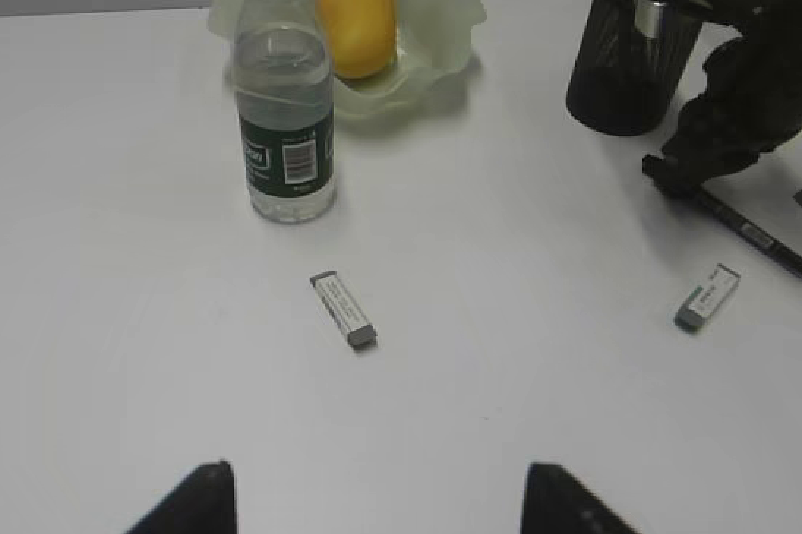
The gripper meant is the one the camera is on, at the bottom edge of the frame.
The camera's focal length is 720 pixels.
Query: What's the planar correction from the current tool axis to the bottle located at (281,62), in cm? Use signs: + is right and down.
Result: (-4.9, -6.4)
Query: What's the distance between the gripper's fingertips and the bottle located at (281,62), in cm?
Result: 33.7
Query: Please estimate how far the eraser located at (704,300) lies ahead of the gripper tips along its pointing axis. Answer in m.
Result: 0.314
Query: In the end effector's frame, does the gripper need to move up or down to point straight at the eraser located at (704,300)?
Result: down
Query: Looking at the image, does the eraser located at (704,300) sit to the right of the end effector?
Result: yes
